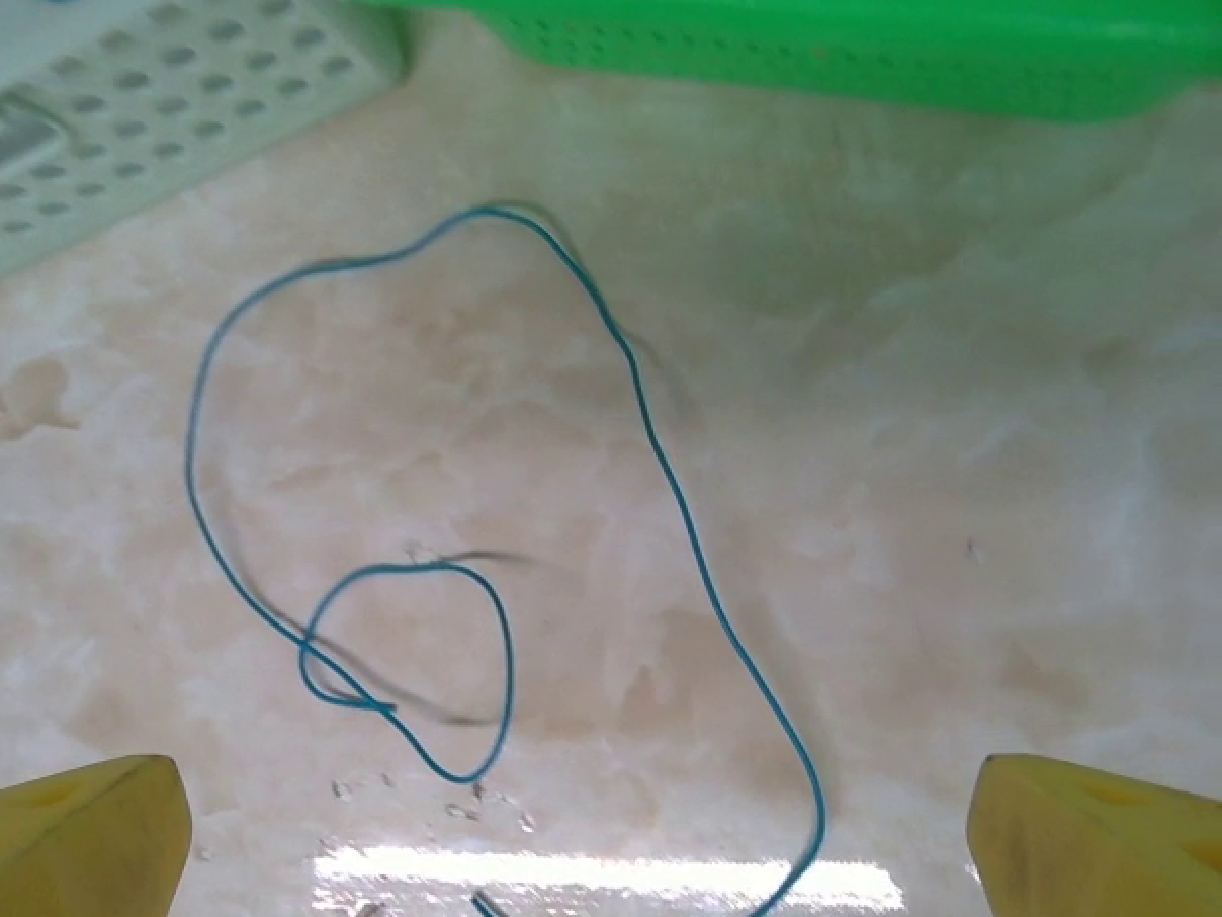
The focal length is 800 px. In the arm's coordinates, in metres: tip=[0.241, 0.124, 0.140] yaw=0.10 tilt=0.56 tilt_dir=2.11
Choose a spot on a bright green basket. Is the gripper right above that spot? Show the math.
Bright green basket: at (1170, 41)
Where the gripper would land: (700, 647)
Error right in the image ≈ 0.079 m
Error up in the image ≈ 0.102 m
Image right, in the arm's axes = (cos(yaw), sin(yaw)) = (cos(0.10), sin(0.10)) = (0.995, 0.100)
Image up, in the arm's axes = (-sin(yaw), cos(yaw)) = (-0.100, 0.995)
Move = error right × image right + error up × image up = 0.079 × (0.995, 0.100) + 0.102 × (-0.100, 0.995) = (0.068, 0.109) m
Target = tip + move = (0.241, 0.124) + (0.068, 0.109) = (0.309, 0.233) m
Distance to move = √(0.068² + 0.109²) = 0.128 m
Lined up (within 0.02 m)? 0.128 ≥ 0.02, so no
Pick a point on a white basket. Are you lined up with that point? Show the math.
White basket: at (104, 120)
Where the gripper would land: (700, 647)
Error right in the image ≈ -0.154 m
Error up in the image ≈ 0.144 m
Image right, in the arm's axes = (cos(yaw), sin(yaw)) = (cos(0.10), sin(0.10)) = (0.995, 0.100)
Image up, in the arm's axes = (-sin(yaw), cos(yaw)) = (-0.100, 0.995)
Move = error right × image right + error up × image up = -0.154 × (0.995, 0.100) + 0.144 × (-0.100, 0.995) = (-0.168, 0.128) m
Target = tip + move = (0.241, 0.124) + (-0.168, 0.128) = (0.073, 0.252) m
Distance to move = √((-0.168)² + 0.128²) = 0.211 m
Lined up (within 0.02 m)? 0.211 ≥ 0.02, so no
